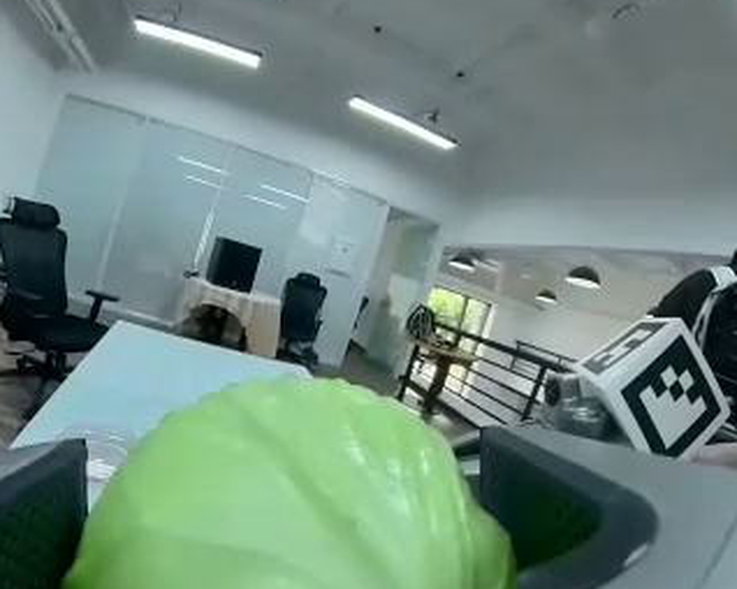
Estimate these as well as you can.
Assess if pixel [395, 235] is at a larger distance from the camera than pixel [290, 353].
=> yes
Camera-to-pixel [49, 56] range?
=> 2.25 metres
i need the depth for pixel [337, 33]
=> 3.17 metres
